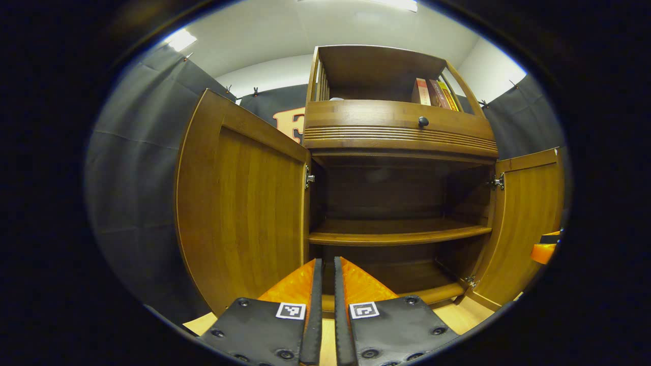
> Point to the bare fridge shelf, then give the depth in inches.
I don't see the bare fridge shelf anywhere in the frame.
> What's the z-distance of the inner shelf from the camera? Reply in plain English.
I'd say 14.1 inches.
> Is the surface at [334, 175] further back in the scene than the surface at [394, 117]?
Yes
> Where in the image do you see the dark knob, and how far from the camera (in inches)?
[422, 121], 11.9 inches
